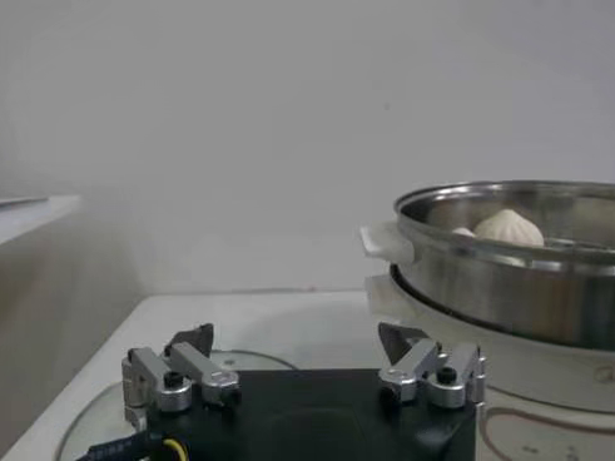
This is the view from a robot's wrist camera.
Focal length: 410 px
What's the z-distance of point (x=41, y=213) from the camera in cm?

53.0 cm.

Point (x=328, y=21) to point (x=56, y=169), how far in cm?

53.5 cm.

Depth estimate for point (x=34, y=183), please. I need it in cm.

71.3 cm.

